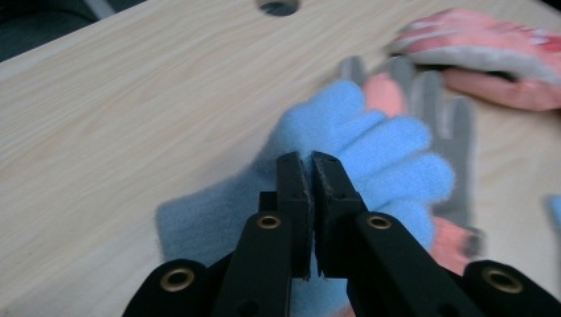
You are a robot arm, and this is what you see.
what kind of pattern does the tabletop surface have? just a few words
light wood grain
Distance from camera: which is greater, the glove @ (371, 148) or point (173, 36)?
point (173, 36)
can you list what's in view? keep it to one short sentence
there's a light blue glove, some pink and grey gloves, a wooden table and the black gripper jaws.
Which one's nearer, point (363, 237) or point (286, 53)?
point (363, 237)
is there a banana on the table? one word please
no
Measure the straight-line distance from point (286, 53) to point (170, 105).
12.1 centimetres
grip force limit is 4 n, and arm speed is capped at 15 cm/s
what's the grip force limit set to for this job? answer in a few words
4 n
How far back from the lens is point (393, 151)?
13.9 centimetres
